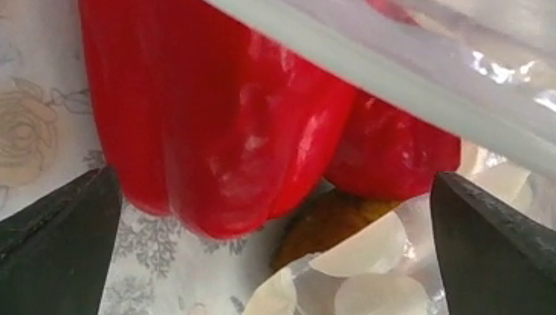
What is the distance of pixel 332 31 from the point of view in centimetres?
12.6

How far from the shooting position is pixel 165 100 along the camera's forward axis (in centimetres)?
16.8

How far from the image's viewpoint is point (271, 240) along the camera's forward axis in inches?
9.86

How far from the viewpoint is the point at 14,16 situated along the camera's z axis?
0.173 meters

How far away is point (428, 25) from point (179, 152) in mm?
70

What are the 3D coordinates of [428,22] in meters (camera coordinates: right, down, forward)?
(0.034, -0.031, 0.147)

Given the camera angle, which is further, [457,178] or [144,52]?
[144,52]

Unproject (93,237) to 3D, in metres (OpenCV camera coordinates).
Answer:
(-0.037, 0.016, 0.132)

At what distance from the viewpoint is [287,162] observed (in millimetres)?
175

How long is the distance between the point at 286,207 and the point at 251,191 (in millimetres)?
18

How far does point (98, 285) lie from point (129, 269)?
73 millimetres

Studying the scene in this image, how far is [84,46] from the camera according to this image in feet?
0.581

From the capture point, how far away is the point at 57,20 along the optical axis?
18.2cm

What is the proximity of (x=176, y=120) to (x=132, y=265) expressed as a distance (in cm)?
6.3

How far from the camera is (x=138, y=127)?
17.5cm

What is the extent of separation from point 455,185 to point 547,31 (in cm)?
5.3

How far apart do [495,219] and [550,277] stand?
2.5cm

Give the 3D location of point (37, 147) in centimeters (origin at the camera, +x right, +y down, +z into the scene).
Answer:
(-6.7, -0.3, 18.2)

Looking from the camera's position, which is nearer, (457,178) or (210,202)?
(457,178)

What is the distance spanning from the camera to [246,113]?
162mm
